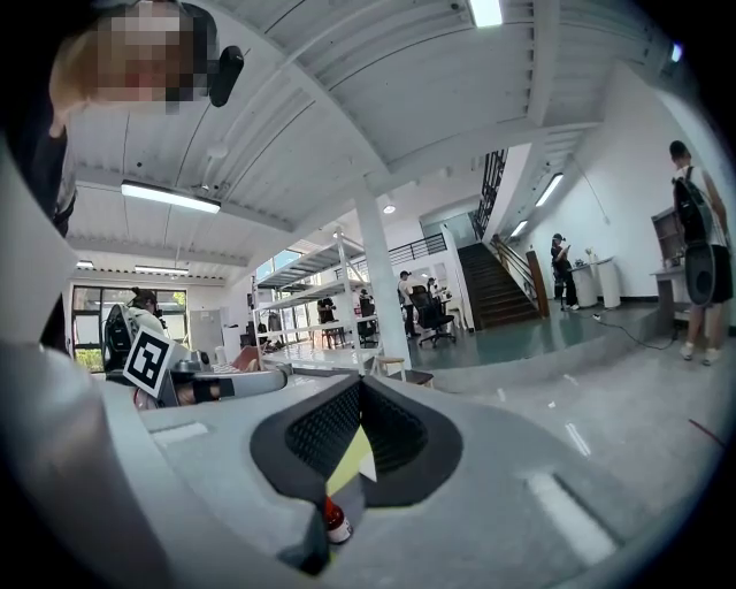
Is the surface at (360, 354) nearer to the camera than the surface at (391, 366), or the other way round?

surface at (360, 354)

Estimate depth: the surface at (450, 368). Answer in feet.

5.5

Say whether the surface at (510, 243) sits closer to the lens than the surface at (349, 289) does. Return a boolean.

False

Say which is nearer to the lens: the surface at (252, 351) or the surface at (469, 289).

surface at (252, 351)

